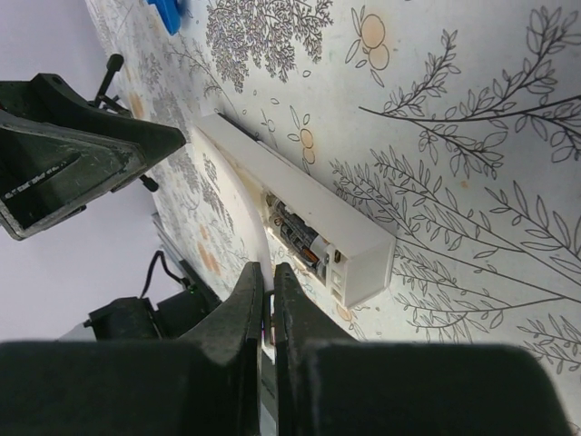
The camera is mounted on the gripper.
- How far is pixel (66, 173) from me, looking through this camera? Reply in plain English.
- From the viewpoint of this photo, pixel (66, 173) is 0.220 metres away.
- How far is pixel (103, 166) from me, looking through this camera? Reply in plain English.
- From the viewpoint of this photo, pixel (103, 166) is 0.220 metres away.
- How far is pixel (569, 136) from me, looking through this camera? Reply in plain English.
- From the viewpoint of this photo, pixel (569, 136) is 0.086 metres away.
